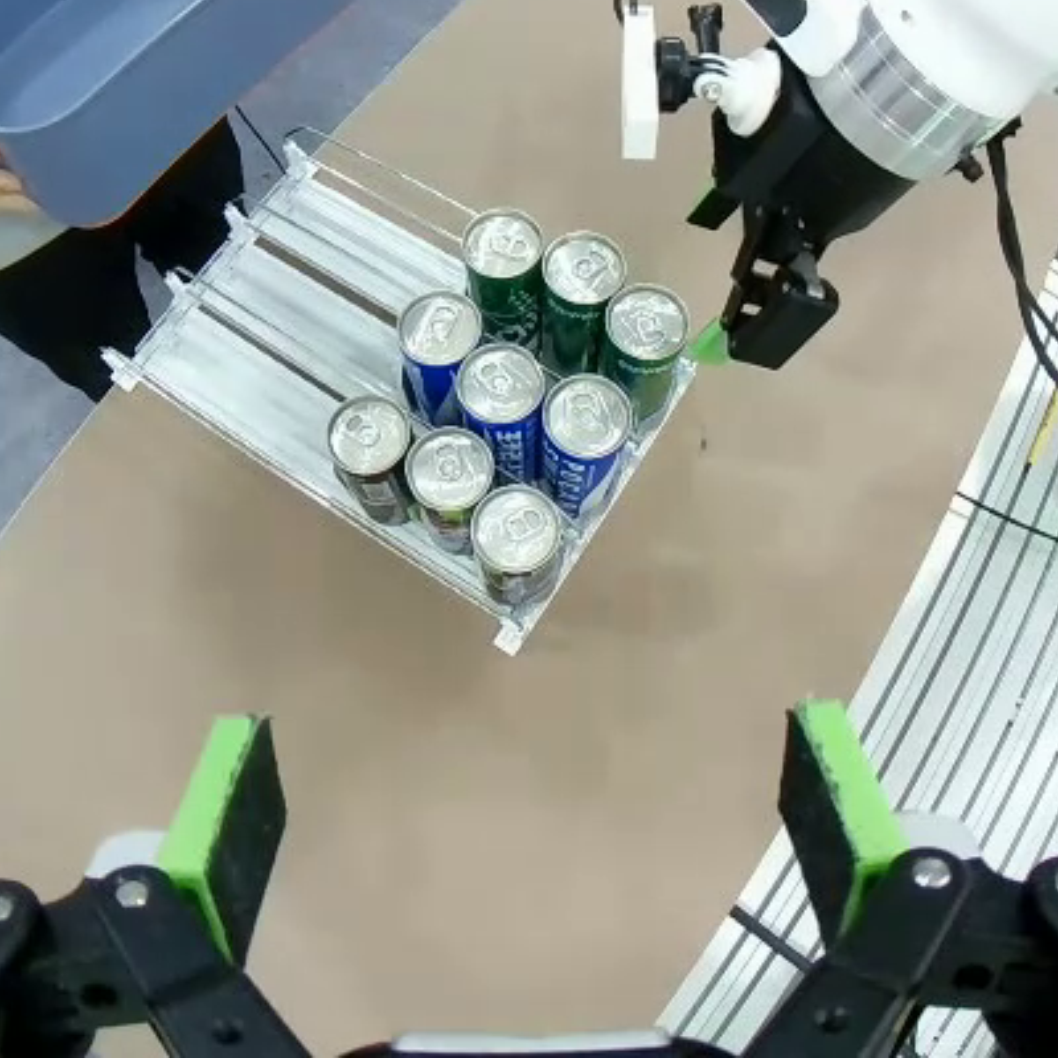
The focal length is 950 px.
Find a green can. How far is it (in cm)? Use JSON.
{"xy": [503, 239], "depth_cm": 58.5}
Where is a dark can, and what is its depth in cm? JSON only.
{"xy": [503, 384], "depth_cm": 55.3}
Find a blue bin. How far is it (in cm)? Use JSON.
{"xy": [109, 19], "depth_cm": 54.3}
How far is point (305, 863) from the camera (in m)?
0.583
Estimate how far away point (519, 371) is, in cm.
55.6
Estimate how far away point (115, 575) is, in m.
0.651
